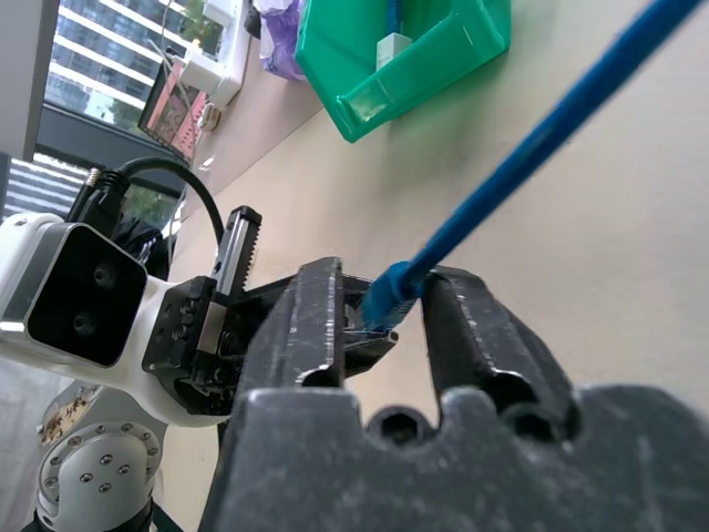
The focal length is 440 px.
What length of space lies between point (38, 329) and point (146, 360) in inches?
1.65

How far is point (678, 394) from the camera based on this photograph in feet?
0.453

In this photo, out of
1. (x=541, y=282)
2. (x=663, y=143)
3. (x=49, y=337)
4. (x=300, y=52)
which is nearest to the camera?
(x=49, y=337)

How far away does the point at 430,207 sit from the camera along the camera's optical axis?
25.6cm

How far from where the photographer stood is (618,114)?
0.578 feet

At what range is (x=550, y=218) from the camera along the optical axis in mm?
191

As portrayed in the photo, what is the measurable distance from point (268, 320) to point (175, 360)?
9.9 centimetres

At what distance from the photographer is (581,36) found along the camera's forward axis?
0.660 feet

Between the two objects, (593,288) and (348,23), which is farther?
(348,23)

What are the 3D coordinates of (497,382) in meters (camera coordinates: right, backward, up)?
(0.023, -0.067, -0.018)

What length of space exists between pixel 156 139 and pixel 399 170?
89.7 centimetres

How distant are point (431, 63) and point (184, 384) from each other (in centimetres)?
20.0

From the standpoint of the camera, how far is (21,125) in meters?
1.050

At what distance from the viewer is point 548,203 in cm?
19.3

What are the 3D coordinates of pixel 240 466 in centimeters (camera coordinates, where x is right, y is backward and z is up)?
(-1.2, -4.9, -2.3)

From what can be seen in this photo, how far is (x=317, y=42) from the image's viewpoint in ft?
0.917

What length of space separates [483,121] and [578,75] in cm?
5.3

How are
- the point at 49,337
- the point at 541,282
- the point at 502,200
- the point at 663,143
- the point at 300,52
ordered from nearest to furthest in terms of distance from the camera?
1. the point at 502,200
2. the point at 49,337
3. the point at 663,143
4. the point at 541,282
5. the point at 300,52

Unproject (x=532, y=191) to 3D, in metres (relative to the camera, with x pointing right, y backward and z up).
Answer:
(0.085, -0.202, 0.034)

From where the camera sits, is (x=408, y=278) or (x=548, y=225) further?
(x=548, y=225)

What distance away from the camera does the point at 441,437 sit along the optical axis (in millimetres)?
54

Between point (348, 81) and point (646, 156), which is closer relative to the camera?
point (646, 156)

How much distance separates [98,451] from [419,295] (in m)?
0.200
